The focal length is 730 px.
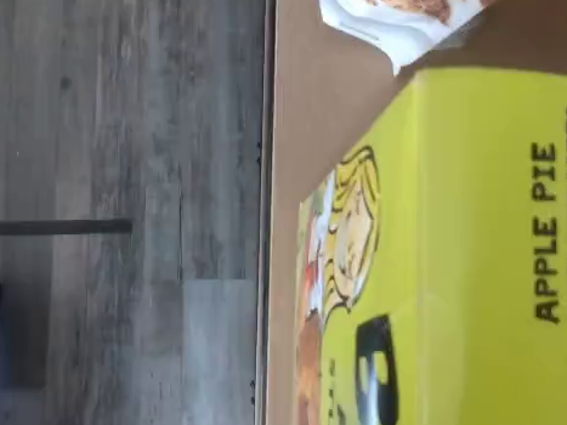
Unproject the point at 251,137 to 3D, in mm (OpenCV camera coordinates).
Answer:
(-43, -103, 1007)

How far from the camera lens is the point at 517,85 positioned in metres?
0.12

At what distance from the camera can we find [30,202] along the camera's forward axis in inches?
38.67

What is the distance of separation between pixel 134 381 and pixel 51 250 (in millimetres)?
204

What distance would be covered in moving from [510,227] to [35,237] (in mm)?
936

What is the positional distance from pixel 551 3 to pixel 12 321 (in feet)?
2.77

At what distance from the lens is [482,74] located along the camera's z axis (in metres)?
0.12

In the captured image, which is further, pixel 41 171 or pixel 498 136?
pixel 41 171

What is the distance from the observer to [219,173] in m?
1.00

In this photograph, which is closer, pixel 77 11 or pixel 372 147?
pixel 372 147

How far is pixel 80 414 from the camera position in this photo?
0.94 meters

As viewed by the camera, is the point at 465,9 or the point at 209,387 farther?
the point at 209,387

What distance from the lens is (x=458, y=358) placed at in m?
0.11

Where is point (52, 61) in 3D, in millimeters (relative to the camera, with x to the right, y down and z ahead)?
(-315, -206, 1013)

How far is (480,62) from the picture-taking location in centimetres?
27.8

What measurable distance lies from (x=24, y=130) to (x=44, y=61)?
0.10 meters

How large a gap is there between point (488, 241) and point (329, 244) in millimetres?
75

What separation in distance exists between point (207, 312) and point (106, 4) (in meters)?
0.45

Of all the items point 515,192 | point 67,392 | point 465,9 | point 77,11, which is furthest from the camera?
point 77,11

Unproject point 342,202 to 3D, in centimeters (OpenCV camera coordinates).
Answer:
(1.4, -0.2, 17.5)

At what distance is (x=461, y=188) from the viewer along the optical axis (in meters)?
0.11

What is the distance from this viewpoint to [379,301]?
0.13 m

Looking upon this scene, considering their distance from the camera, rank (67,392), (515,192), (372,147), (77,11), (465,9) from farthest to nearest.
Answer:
1. (77,11)
2. (67,392)
3. (465,9)
4. (372,147)
5. (515,192)
